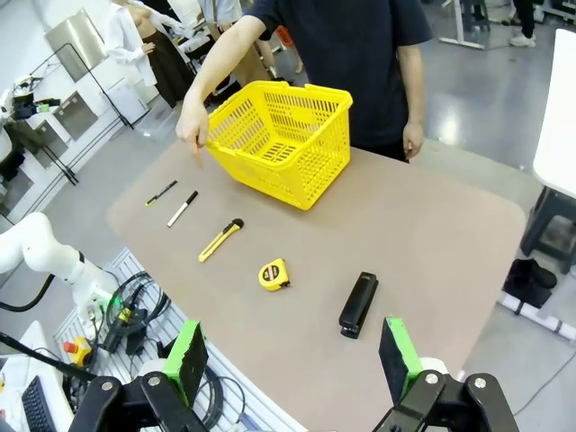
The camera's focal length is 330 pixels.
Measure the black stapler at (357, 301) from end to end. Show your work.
Actual size ≈ 11.9 cm
Endpoints: (345, 336), (368, 274)
Size in pixels = sqrt((368 - 345)^2 + (336 - 274)^2) = 66 px
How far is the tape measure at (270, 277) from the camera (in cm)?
67.1
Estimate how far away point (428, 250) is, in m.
0.600
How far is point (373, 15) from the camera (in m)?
0.676
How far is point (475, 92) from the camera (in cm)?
220.2
